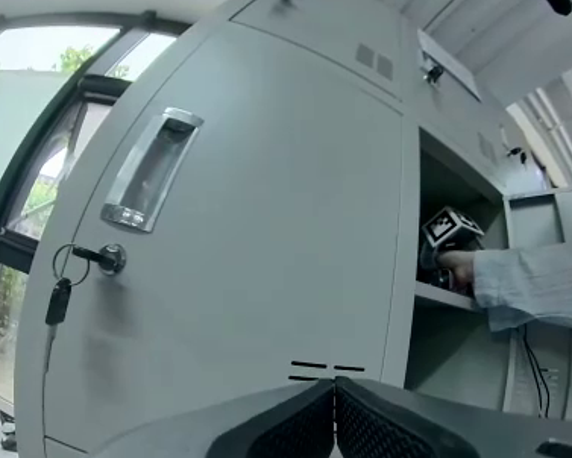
The estimated depth of point (287,399) from the camera is 8 cm.
In the real scene, point (287,399) and point (466,364) are separated by 44 cm, point to point.
Point (302,402) lies at roughly 7 cm from the camera.
From the lens, point (234,367) is about 14 cm away.
